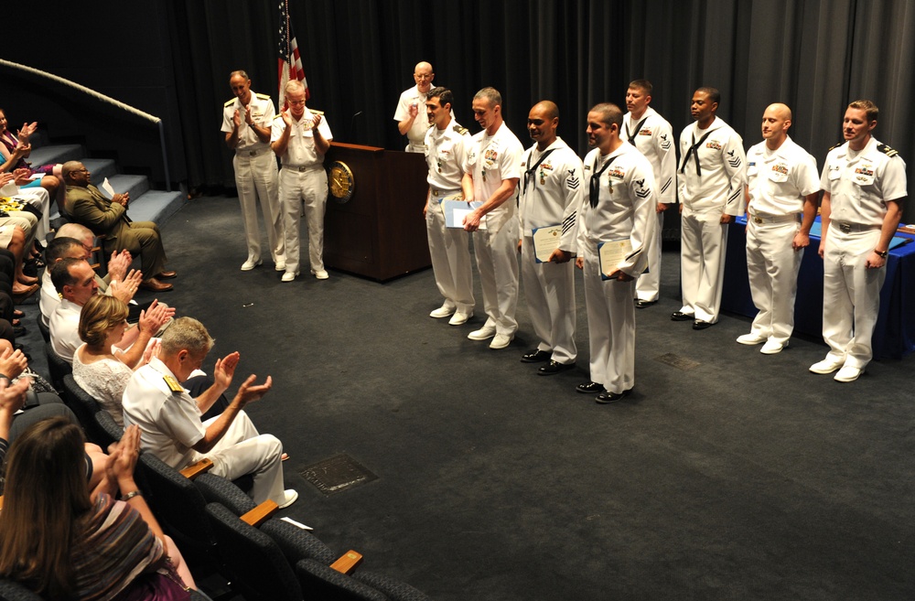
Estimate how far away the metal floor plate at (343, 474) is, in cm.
433.6
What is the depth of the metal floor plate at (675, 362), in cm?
555.9
